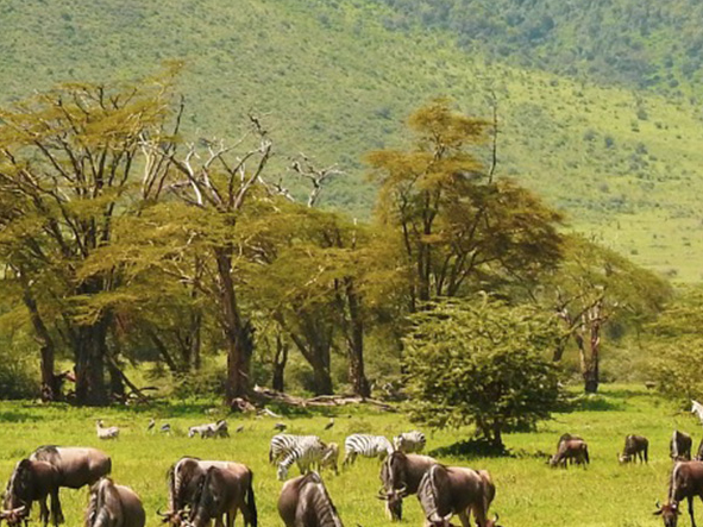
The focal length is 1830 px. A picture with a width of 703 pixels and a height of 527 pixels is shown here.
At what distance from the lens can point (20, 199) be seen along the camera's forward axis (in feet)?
241

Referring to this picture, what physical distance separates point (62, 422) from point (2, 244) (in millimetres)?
12421

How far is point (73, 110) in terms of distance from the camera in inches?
2914

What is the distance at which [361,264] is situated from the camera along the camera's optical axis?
231 ft

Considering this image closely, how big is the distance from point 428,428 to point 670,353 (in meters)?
12.9

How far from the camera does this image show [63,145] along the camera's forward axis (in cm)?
7383

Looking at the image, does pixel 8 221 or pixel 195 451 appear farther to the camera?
pixel 8 221

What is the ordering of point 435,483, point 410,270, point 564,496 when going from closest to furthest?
point 435,483 < point 564,496 < point 410,270

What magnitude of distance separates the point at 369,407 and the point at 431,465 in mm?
39634

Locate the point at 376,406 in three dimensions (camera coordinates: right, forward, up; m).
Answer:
(0.90, 69.35, -5.37)

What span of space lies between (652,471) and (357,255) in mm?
29885

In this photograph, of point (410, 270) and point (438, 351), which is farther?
point (410, 270)

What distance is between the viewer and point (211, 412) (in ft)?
218

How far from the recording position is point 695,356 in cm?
6060

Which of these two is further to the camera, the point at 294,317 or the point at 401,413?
the point at 294,317

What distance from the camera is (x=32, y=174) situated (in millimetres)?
72881

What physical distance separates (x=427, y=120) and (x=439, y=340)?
20.1m

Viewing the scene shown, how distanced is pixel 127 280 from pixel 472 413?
23531 mm

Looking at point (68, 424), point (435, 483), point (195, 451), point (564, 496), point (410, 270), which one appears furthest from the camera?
point (410, 270)

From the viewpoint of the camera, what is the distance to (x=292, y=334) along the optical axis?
79.6 metres

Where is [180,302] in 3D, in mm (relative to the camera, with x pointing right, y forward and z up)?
(-7057, 74990, -1622)

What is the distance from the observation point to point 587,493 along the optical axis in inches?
1450

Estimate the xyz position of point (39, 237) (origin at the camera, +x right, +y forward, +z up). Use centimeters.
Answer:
(-1266, 7353, 105)
